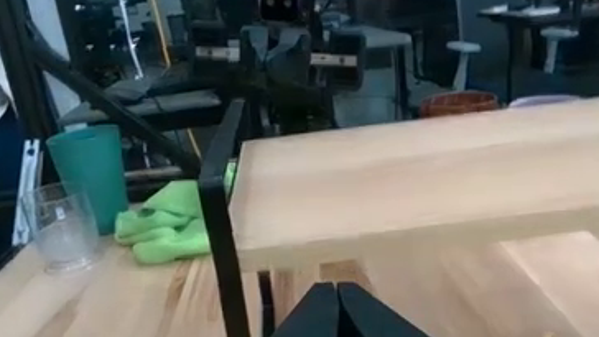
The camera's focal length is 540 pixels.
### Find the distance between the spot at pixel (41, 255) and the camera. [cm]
Approximately 57.6 cm.

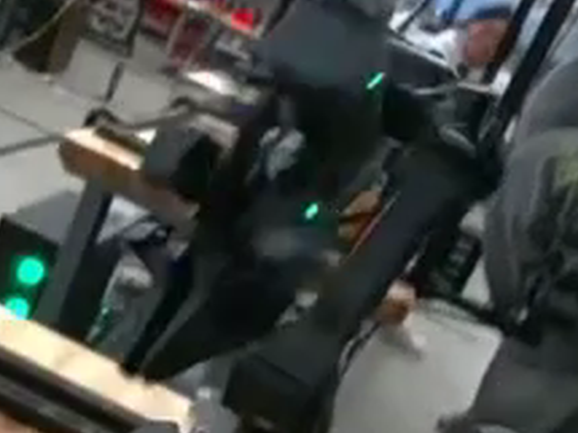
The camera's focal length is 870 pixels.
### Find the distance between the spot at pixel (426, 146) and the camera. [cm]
Approximately 48.7 cm.

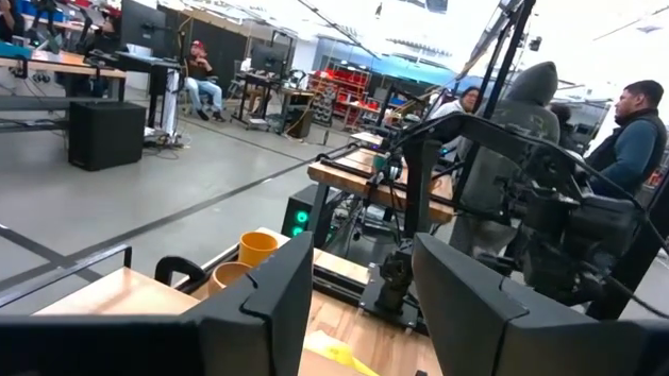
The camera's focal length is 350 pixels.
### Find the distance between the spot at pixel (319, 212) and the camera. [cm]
Approximately 214.9 cm.

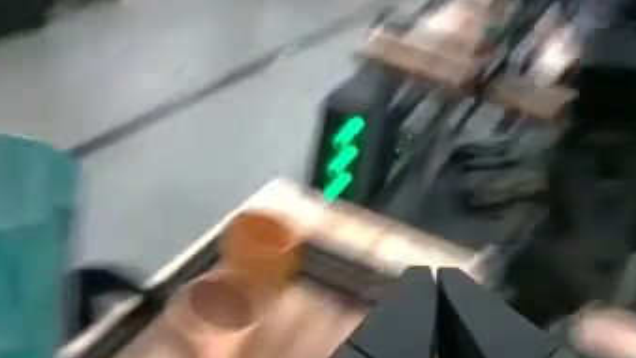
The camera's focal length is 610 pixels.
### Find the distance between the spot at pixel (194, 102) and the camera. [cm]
Approximately 325.8 cm.

